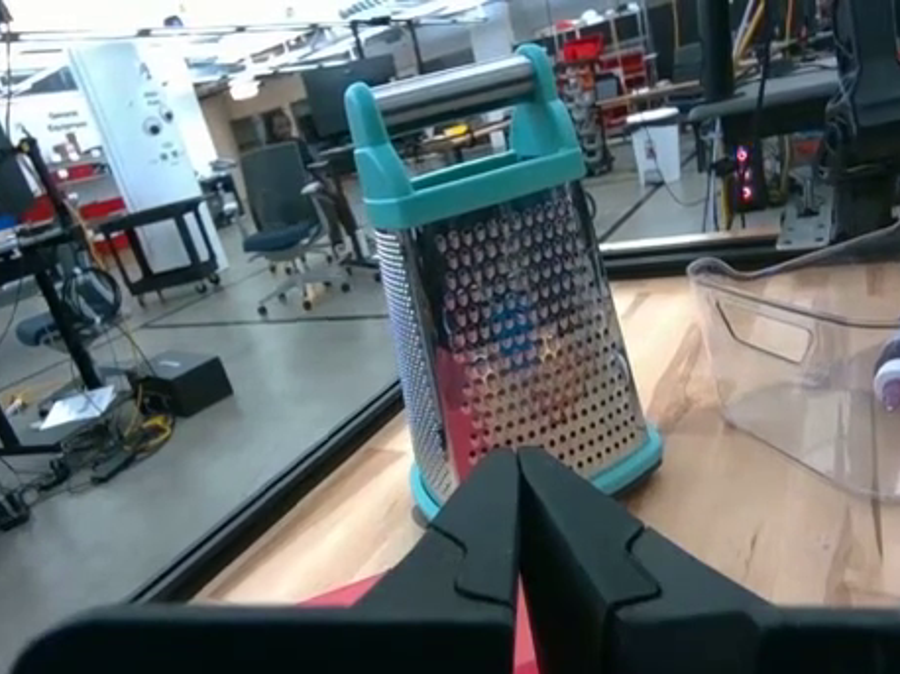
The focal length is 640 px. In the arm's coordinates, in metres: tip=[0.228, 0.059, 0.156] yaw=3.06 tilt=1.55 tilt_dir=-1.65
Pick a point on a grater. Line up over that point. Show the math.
Grater: at (504, 295)
Spot straight below the gripper: below the image
Offset right in the image ≈ 0.004 m
Offset up in the image ≈ 0.219 m
Image right, in the arm's axes = (cos(yaw), sin(yaw)) = (cos(3.06), sin(3.06)) = (-0.997, 0.082)
Image up, in the arm's axes = (-sin(yaw), cos(yaw)) = (-0.082, -0.997)
Move = offset right × image right + offset up × image up = 0.004 × (-0.997, 0.082) + 0.219 × (-0.082, -0.997) = (-0.022, -0.218) m
New position = tip + move = (0.228, 0.059) + (-0.022, -0.218) = (0.206, -0.159) m
Distance to move = √((-0.022)² + (-0.218)²) = 0.219 m
Lined up already (within 0.02 m)? 0.219 ≥ 0.02, so no
